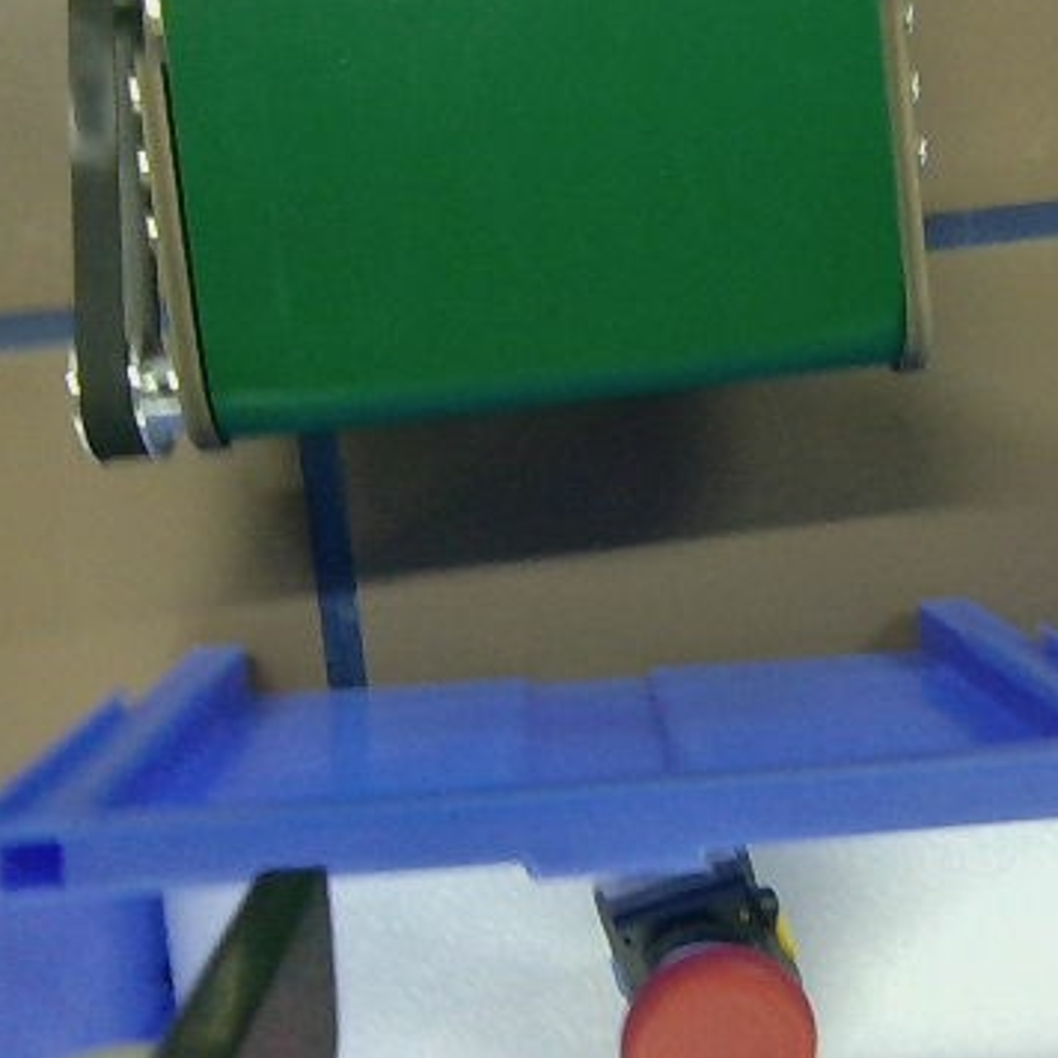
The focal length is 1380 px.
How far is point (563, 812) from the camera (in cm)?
22.8
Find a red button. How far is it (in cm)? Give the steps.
Location: (717, 1032)
Edge pixels: (625, 1025), (812, 1025)
Apparent span = 812 - 625 = 187 px
Actual span: about 3.8 cm
Depth = focal length * actual span / apparent span = 1380 * 3.8 / 187 = 28.0 cm
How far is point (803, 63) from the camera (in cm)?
29.3
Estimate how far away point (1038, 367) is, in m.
0.371
